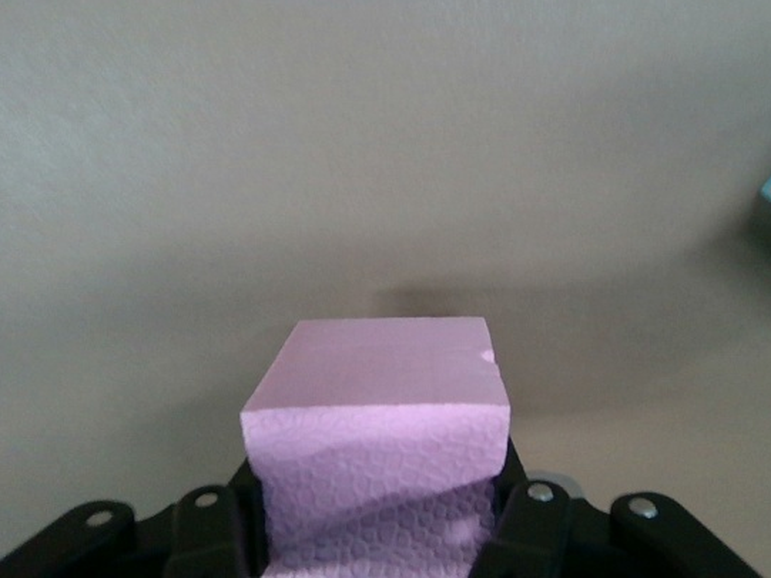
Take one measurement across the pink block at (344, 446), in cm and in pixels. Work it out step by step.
Physical size: about 6.1 cm
Opposite edges: (245, 446), (505, 446)
Size in pixels = 505 - 245 = 260 px
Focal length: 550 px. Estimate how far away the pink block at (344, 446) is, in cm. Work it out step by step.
Distance = focal length * physical size / size in pixels = 550 * 6.1 / 260 = 12.9 cm
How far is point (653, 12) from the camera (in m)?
0.19
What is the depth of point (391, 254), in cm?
20.7
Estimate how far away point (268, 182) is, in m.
0.20
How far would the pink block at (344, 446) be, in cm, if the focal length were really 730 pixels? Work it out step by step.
Distance = focal length * physical size / size in pixels = 730 * 6.1 / 260 = 17.1 cm
